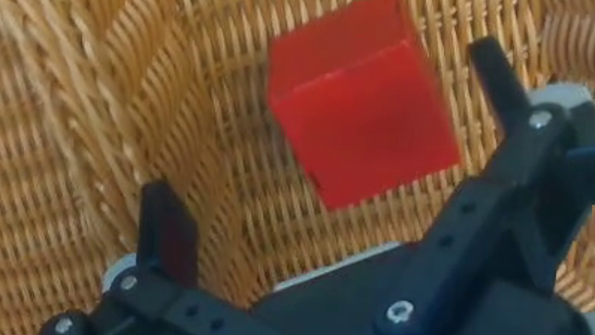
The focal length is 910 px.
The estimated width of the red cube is 2.0 in.
